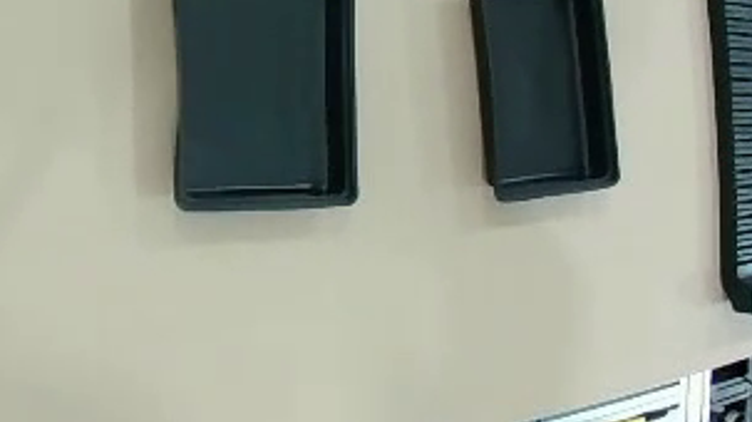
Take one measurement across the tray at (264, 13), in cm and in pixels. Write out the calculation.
Actual size ≈ 12.9 cm
Edges: (180, 75), (354, 72)
Size in pixels = √((354 − 180)² + (75 − 72)²) = 174 px
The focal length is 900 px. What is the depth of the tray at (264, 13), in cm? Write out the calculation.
Depth = focal length × actual size / size in pixels = 900 × 12.9 / 174 = 66.7 cm
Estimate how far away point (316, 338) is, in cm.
68.0
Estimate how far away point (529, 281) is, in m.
0.756
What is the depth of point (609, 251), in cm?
79.0
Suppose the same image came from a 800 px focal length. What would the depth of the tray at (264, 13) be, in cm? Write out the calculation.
Depth = focal length × actual size / size in pixels = 800 × 12.9 / 174 = 59.3 cm
